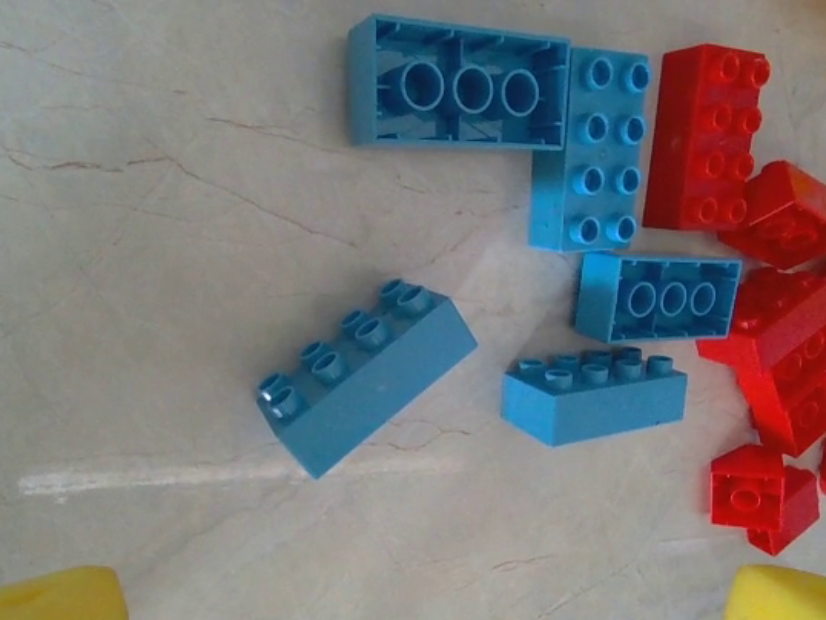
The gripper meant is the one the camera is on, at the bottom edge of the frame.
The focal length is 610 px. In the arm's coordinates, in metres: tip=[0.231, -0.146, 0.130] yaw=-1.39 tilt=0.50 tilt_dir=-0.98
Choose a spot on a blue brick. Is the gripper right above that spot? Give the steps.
Blue brick: pixel (355, 379)
Where the gripper would land: (283, 428)
Offset right in the image ≈ 0.020 m
Offset up in the image ≈ 0.012 m
Image right, in the arm's axes = (cos(yaw), sin(yaw)) = (cos(-1.39), sin(-1.39)) = (0.180, -0.984)
Image up, in the arm's axes = (-sin(yaw), cos(yaw)) = (0.984, 0.180)
Move = offset right * image right + offset up * image up = 0.020 * (0.180, -0.984) + 0.012 * (0.984, 0.180) = (0.015, -0.018) m
Target = tip + move = (0.231, -0.146) + (0.015, -0.018) = (0.246, -0.164) m
Distance to move = sqrt(0.015^2 + (-0.018)^2) = 0.023 m
Lined up (within 0.02 m)? 0.023 >= 0.02, so no
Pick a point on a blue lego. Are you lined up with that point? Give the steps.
Blue lego: pixel (430, 83)
Where the gripper would land: (283, 428)
Offset right in the image ≈ 0.048 m
Offset up in the image ≈ 0.093 m
Image right, in the arm's axes = (cos(yaw), sin(yaw)) = (cos(-1.39), sin(-1.39)) = (0.180, -0.984)
Image up, in the arm's axes = (-sin(yaw), cos(yaw)) = (0.984, 0.180)
Move = offset right * image right + offset up * image up = 0.048 * (0.180, -0.984) + 0.093 * (0.984, 0.180) = (0.100, -0.030) m
Target = tip + move = (0.231, -0.146) + (0.100, -0.030) = (0.331, -0.176) m
Distance to move = sqrt(0.100^2 + (-0.030)^2) = 0.104 m
Lined up (within 0.02 m)? 0.104 >= 0.02, so no
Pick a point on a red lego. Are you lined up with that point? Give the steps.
Red lego: pixel (710, 118)
Where the gripper would land: (283, 428)
Offset right in the image ≈ 0.155 m
Offset up in the image ≈ 0.088 m
Image right, in the arm's axes = (cos(yaw), sin(yaw)) = (cos(-1.39), sin(-1.39)) = (0.180, -0.984)
Image up, in the arm's axes = (-sin(yaw), cos(yaw)) = (0.984, 0.180)
Move = offset right * image right + offset up * image up = 0.155 * (0.180, -0.984) + 0.088 * (0.984, 0.180) = (0.114, -0.137) m
Target = tip + move = (0.231, -0.146) + (0.114, -0.137) = (0.345, -0.283) m
Distance to move = sqrt(0.114^2 + (-0.137)^2) = 0.178 m
Lined up (within 0.02 m)? 0.178 >= 0.02, so no
